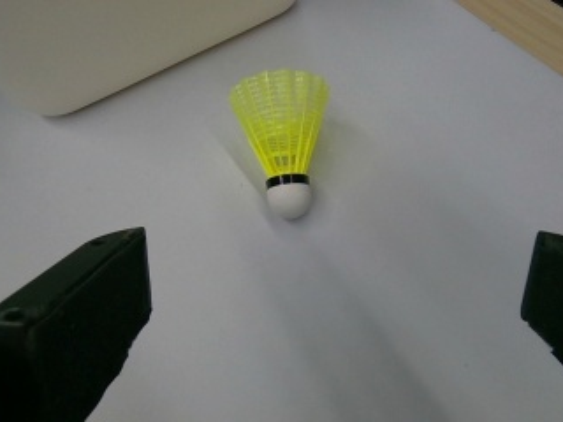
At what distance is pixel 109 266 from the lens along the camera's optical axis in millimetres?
64

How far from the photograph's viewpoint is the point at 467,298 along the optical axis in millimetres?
208

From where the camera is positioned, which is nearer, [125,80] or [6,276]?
[6,276]

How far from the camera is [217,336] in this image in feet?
0.694

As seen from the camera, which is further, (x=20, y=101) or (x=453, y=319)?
(x=20, y=101)

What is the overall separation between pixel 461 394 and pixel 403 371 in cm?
2.9

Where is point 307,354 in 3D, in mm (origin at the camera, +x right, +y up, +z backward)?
(14, -76, -203)

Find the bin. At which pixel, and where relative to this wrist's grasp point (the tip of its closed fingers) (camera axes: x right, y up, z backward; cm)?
(102, 43), offset (-13.1, 11.7, -14.4)

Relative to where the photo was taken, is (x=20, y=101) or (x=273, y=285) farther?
(x=20, y=101)

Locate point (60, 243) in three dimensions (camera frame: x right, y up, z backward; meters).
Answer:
(-0.140, -0.021, -0.247)

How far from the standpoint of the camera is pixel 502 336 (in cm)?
19.6

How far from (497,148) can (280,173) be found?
5.87 inches

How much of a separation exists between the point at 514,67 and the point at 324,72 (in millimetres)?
144

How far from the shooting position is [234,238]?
23.8cm

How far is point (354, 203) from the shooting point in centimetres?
24.1

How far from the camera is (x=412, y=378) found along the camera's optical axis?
192mm

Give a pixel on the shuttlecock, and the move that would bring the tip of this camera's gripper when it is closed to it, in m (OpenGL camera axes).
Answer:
[284, 143], offset (-0.012, 0.046, -0.113)

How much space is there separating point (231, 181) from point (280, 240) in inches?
2.14

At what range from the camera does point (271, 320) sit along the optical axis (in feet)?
0.697
